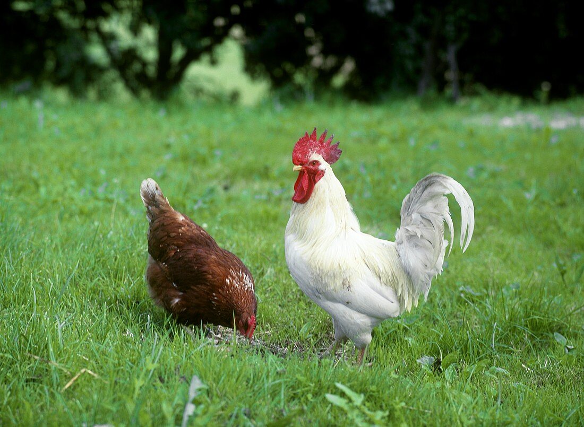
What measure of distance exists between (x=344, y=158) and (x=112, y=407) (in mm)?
5143

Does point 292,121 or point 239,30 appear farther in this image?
point 239,30

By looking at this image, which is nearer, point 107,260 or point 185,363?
point 185,363

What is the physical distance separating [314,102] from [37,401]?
8.43 meters

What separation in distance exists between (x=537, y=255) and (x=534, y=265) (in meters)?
0.24

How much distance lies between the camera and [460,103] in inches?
429

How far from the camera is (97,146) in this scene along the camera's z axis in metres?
7.07

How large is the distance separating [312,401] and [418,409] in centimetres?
48

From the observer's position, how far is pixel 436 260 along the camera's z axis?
3.25m

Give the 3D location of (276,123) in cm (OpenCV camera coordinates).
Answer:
(-23, -130, 852)

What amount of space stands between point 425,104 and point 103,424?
930 cm

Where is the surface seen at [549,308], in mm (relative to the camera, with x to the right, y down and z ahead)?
(1692, 625, 3859)

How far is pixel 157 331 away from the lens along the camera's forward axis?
3.34 m

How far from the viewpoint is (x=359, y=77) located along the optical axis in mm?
11047

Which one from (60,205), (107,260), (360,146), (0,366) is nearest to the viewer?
(0,366)

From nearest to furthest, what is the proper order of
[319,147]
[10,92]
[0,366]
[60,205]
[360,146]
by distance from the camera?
[0,366] < [319,147] < [60,205] < [360,146] < [10,92]

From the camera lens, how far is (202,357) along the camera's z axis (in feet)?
9.18

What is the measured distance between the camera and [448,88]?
11586 mm

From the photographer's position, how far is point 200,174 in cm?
638

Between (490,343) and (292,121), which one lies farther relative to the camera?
(292,121)

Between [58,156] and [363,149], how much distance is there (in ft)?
11.9

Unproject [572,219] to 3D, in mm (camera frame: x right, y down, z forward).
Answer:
(2619, 59, 5477)

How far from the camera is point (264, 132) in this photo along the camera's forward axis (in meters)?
8.16
